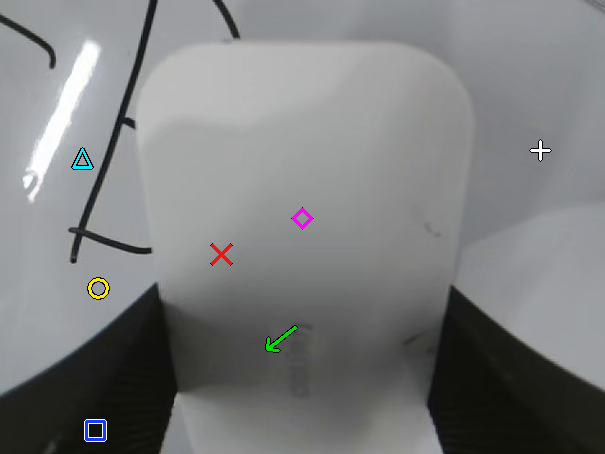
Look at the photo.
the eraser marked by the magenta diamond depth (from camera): 0.095 meters
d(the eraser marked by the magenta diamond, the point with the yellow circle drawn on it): 0.113 meters
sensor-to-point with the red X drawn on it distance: 0.099 meters
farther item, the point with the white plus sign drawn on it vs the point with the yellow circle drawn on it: the point with the yellow circle drawn on it
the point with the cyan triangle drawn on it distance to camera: 0.163 meters
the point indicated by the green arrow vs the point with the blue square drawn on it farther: the point indicated by the green arrow
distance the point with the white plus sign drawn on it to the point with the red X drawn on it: 0.107 meters
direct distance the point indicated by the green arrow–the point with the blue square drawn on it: 0.047 meters
